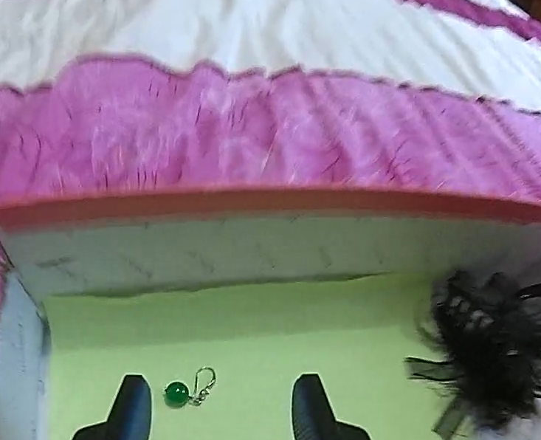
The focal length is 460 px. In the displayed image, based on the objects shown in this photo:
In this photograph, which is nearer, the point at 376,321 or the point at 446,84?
the point at 376,321

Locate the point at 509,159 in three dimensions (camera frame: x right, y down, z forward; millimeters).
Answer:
(214, -59, 365)

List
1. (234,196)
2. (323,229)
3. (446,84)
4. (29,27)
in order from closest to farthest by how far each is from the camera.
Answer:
1. (234,196)
2. (323,229)
3. (29,27)
4. (446,84)

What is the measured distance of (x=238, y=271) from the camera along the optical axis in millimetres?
187

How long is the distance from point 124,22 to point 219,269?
0.296 m

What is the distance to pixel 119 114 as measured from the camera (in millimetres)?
278

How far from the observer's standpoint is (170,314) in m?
0.189

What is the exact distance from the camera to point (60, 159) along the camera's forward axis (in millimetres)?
239

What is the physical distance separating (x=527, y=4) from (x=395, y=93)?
5.854ft

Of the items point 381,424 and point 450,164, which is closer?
point 381,424

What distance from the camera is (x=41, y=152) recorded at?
23.7 cm

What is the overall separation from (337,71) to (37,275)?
321 millimetres

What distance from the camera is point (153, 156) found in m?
0.263

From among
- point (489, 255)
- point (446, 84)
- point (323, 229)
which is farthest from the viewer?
point (446, 84)

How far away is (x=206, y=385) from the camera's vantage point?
0.183 m

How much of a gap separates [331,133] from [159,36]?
0.175 metres

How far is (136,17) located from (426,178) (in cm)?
28.8

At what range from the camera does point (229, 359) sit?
0.634 feet

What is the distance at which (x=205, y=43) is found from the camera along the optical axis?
37.9 cm

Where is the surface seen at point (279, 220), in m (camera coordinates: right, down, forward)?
(0.003, 0.000, 0.163)

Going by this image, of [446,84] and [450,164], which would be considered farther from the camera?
[446,84]

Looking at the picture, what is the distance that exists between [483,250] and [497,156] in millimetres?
197

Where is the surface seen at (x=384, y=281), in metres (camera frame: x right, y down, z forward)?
(0.057, 0.029, 0.218)
